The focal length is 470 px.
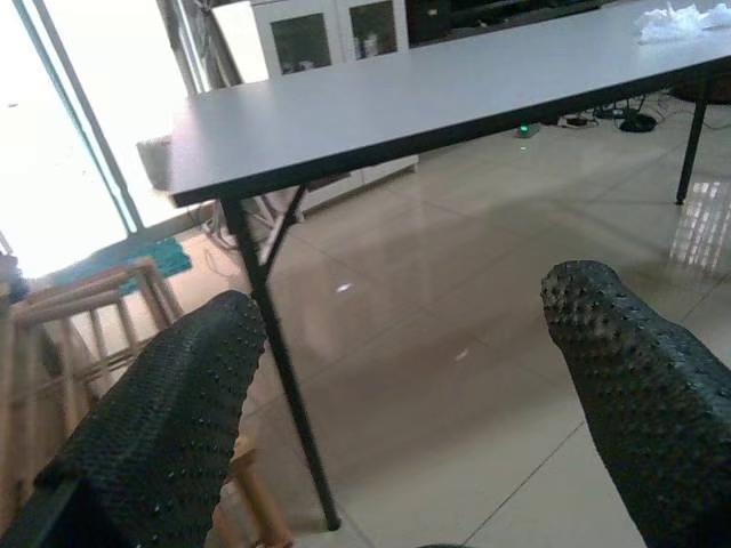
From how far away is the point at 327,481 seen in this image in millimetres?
801

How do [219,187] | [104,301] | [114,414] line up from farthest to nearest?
[104,301]
[219,187]
[114,414]

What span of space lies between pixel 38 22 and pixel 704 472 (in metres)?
2.063

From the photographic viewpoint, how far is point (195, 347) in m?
0.073

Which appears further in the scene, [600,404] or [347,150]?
[347,150]

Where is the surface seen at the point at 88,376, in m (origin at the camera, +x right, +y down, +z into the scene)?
(-0.393, 0.139, 0.650)

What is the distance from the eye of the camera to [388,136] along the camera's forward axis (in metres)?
0.550

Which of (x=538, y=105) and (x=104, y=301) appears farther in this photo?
(x=104, y=301)

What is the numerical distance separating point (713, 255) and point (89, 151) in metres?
2.164

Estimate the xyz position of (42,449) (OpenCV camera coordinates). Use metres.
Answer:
(-0.349, 0.185, 0.498)

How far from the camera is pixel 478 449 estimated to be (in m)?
0.886

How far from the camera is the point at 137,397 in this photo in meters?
0.063

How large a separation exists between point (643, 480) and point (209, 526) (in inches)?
2.57

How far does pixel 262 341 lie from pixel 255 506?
569 mm

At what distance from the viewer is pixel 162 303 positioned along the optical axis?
0.810m

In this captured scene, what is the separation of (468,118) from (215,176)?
308mm

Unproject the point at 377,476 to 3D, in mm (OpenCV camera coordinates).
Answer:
(17, 375, 872)

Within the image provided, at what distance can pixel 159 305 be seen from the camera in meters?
0.796

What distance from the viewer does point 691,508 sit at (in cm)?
5.9

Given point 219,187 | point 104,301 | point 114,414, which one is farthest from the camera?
point 104,301

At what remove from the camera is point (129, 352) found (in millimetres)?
690

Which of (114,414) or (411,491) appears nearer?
(114,414)
